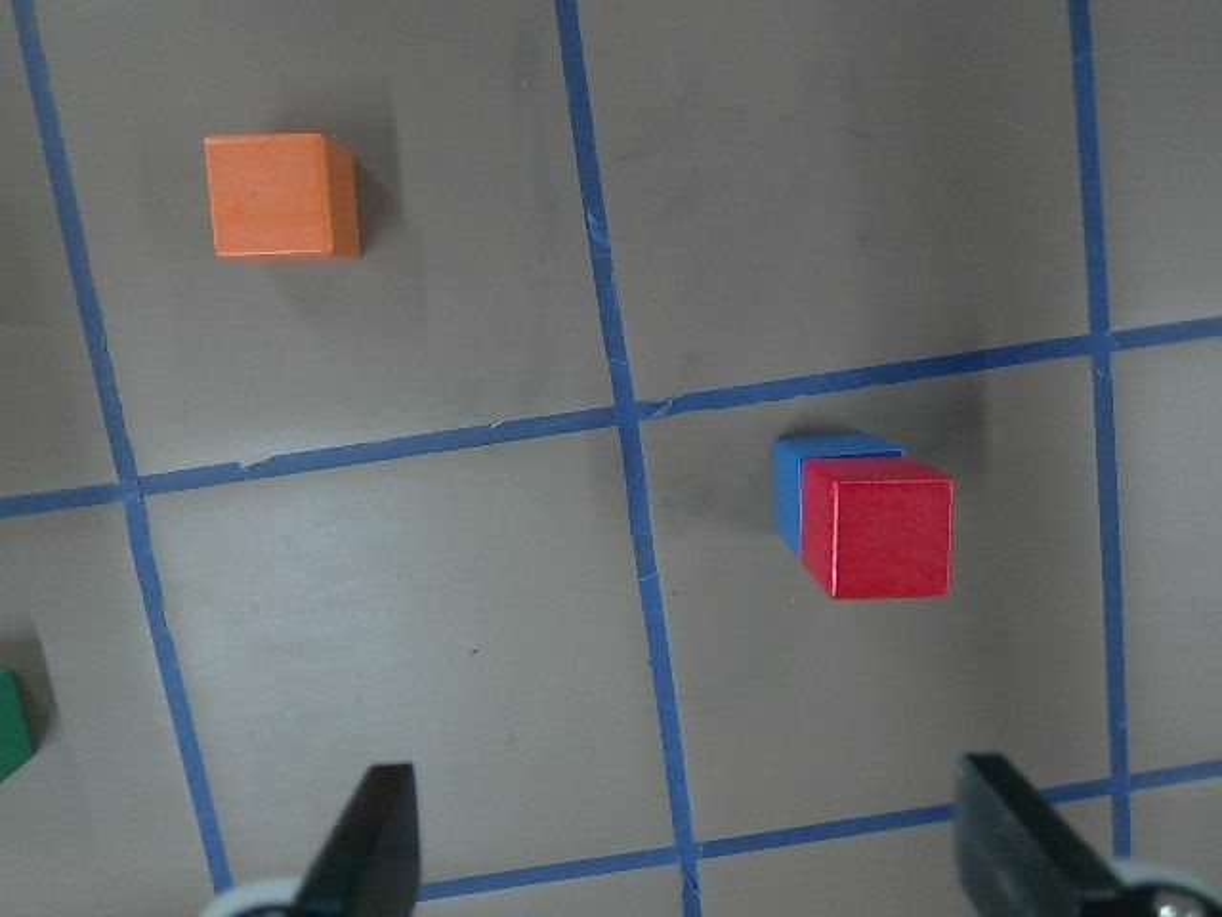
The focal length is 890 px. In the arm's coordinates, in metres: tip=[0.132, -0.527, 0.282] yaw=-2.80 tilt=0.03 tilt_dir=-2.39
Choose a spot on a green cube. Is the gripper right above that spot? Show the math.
Green cube: at (14, 730)
Spot straight below the gripper: (622, 519)
Gap right in the image ≈ -0.307 m
Gap up in the image ≈ -0.097 m
Image right, in the arm's axes = (cos(yaw), sin(yaw)) = (cos(-2.80), sin(-2.80)) = (-0.942, -0.335)
Image up, in the arm's axes = (-sin(yaw), cos(yaw)) = (0.335, -0.942)
Move = gap right × image right + gap up × image up = -0.307 × (-0.942, -0.335) + (-0.097) × (0.335, -0.942) = (0.257, 0.194) m
New position = tip + move = (0.132, -0.527) + (0.257, 0.194) = (0.389, -0.333) m
Length of the move = √(0.257² + 0.194²) = 0.322 m
Lined up (within 0.02 m)? 0.322 ≥ 0.02, so no
